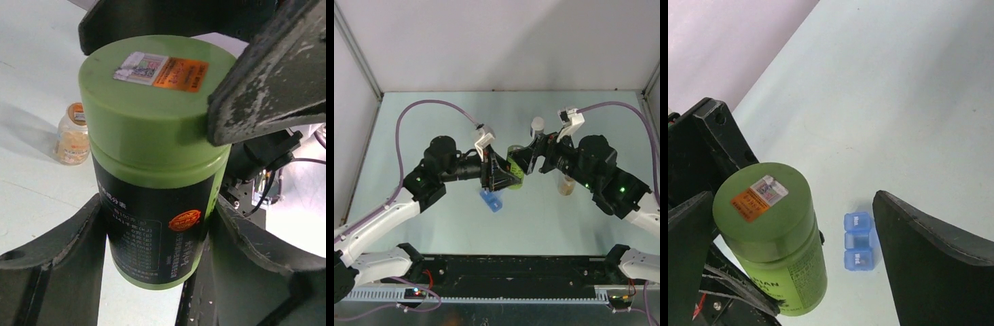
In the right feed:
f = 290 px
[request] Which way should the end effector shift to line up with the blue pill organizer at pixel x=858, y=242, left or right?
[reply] I'd say right.
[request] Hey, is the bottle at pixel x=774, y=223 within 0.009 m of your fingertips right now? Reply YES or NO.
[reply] NO.
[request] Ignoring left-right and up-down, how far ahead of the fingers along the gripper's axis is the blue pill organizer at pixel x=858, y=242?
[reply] 10.6 cm along the approach axis.
